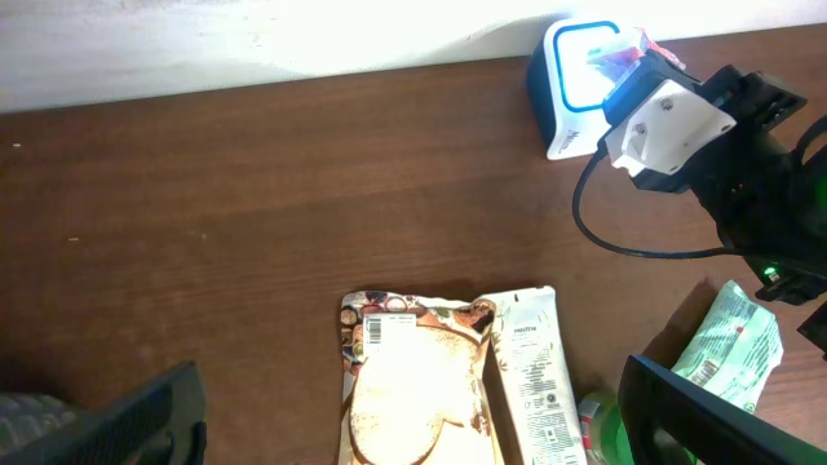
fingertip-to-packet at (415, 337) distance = 0.305 meters
